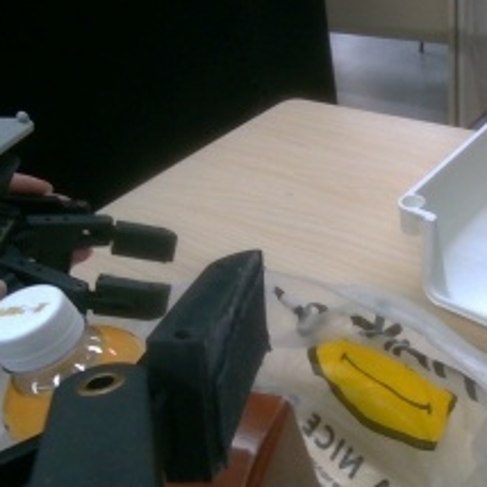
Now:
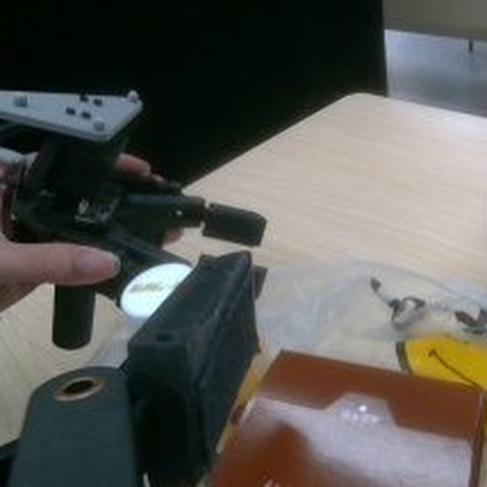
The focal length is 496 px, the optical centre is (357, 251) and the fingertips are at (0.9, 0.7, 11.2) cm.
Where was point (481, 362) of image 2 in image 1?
[387, 364]
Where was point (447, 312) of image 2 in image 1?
[343, 317]
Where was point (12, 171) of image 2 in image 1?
out of view
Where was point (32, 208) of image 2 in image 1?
out of view
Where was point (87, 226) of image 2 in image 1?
out of view
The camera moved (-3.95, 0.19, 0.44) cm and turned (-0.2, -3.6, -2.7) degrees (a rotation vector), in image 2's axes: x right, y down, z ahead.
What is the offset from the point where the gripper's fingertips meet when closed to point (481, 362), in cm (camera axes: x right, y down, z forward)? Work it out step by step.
Same point in image 1: (387, 364)
Lens distortion: small
With the camera's turn undone = (387, 364) rotated by (0.2, 3.6, 2.7) degrees = (413, 365)
Disparity in x = 413 - 481 = -68 px
Pixels from centre = 413 - 357 = 56 px
Depth = (focal length * move right - pixels from centre * move ahead) / disparity = (496 * (-3.95) - 56 * 0.44) / (-68) = (-1959.2 - 24.64) / (-68) = -1983.84 / (-68) = 29.2 cm
Right of the camera = (x - centre x) * depth / focal length = (481 - 357) * 29.2 / 496 = 7.3 cm
Down from the camera = (y - centre y) * depth / focal length = (362 - 251) * 29.2 / 496 = 6.5 cm
Offset = (right, down, depth) - fingertips = (7.3, 6.5, 29.2) - (0.9, 0.7, 11.2) = (6.4, 5.8, 18.0) cm
Between the fingers? no
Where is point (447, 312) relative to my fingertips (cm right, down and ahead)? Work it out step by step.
Same point in image 1: (343, 317)
Lens distortion: small
With the camera's turn undone = (343, 317) rotated by (0.2, 3.6, 2.7) degrees = (371, 315)
Disparity in x = 371 - 447 = -76 px
Pixels from centre = 371 - 357 = 14 px
Depth = (focal length * move right - pixels from centre * move ahead) / disparity = (496 * (-3.95) - 14 * 0.44) / (-76) = (-1959.2 - 6.16) / (-76) = -1965.36 / (-76) = 25.9 cm
Right of the camera = (x - centre x) * depth / focal length = (447 - 357) * 25.9 / 496 = 4.7 cm
Down from the camera = (y - centre y) * depth / focal length = (312 - 251) * 25.9 / 496 = 3.2 cm
Offset = (right, down, depth) - fingertips = (4.7, 3.2, 25.9) - (0.9, 0.7, 11.2) = (3.8, 2.5, 14.7) cm
Between the fingers? no
